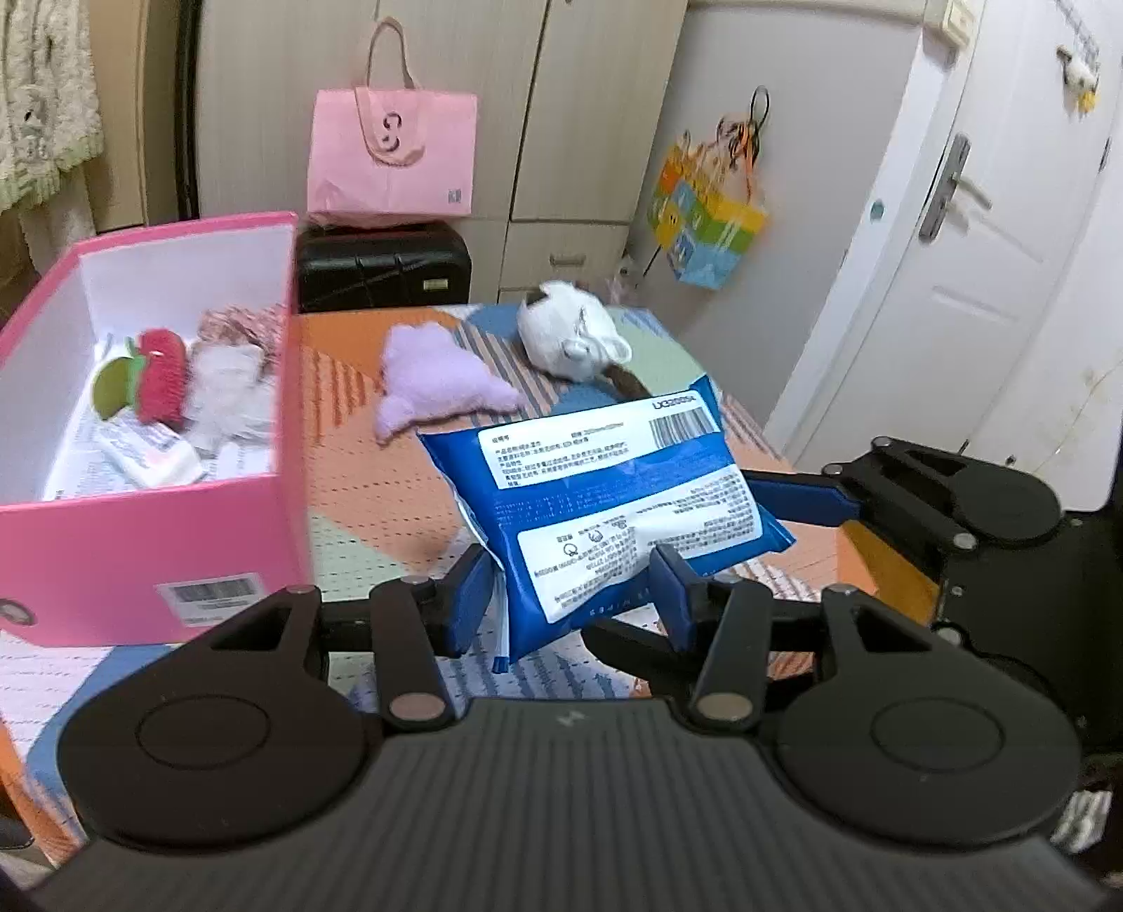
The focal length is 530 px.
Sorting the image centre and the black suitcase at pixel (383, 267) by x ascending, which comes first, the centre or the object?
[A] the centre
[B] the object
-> B
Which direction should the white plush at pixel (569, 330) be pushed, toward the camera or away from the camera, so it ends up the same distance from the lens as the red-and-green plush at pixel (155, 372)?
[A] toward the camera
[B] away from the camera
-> A
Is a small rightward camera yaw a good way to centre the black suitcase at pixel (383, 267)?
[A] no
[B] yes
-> A
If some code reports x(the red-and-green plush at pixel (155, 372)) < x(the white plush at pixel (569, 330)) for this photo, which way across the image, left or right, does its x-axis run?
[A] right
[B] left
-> A
